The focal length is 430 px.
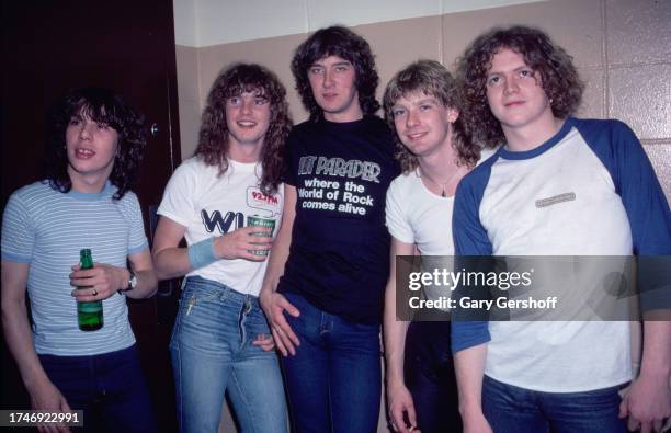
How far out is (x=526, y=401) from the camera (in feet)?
3.62

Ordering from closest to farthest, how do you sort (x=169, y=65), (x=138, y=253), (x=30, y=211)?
(x=30, y=211) → (x=138, y=253) → (x=169, y=65)

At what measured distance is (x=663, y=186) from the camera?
1608 mm

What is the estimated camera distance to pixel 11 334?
3.87 feet

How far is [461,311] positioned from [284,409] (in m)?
0.76

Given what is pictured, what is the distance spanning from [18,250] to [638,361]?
2.02 m

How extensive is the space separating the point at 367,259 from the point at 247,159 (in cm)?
59

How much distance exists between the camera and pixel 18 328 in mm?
1180

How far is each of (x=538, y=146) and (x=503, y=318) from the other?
18.7 inches

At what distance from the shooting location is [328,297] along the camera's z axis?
1.43m

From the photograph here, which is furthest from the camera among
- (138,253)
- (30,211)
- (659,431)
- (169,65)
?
(169,65)

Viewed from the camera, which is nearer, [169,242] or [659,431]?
[659,431]

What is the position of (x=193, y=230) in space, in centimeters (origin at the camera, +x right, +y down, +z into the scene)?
(-50, 5, 152)

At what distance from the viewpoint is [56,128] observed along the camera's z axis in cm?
133

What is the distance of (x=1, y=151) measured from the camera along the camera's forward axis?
128 cm

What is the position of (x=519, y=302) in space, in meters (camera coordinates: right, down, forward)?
(0.49, 0.23, 1.15)

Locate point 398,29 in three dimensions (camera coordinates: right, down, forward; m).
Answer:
(0.27, -0.80, 1.84)

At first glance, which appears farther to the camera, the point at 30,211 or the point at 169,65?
the point at 169,65

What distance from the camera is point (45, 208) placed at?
4.05 ft

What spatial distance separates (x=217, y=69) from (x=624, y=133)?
1.76 meters

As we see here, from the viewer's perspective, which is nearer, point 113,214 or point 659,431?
point 659,431

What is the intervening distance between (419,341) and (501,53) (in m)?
0.93

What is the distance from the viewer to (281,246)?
5.13 ft
